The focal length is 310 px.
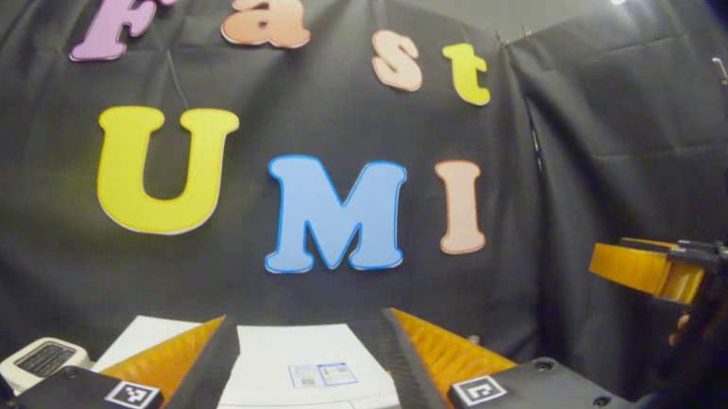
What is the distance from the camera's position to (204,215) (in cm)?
60.0

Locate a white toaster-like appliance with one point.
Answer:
[42, 361]

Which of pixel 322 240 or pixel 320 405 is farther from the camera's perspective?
pixel 322 240

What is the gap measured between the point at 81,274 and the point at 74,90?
20.86 inches

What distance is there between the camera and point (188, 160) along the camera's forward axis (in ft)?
1.945

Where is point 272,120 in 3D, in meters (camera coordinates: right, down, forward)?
(-0.218, -0.231, 0.689)

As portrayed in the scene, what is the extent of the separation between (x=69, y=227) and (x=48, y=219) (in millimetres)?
66

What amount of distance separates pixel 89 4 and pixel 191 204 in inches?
33.42

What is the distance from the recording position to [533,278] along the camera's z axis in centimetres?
96.2

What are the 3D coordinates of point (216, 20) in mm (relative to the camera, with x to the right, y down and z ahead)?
(-386, -586, 624)

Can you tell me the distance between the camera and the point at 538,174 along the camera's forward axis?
1008 mm

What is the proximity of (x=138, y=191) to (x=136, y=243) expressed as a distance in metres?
0.134

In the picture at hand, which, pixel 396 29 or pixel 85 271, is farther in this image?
pixel 396 29

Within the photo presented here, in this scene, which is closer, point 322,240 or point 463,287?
point 322,240

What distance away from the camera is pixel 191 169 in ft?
1.943

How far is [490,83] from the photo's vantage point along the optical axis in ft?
3.410

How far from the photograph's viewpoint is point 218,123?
627 millimetres

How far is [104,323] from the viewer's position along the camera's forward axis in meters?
0.450
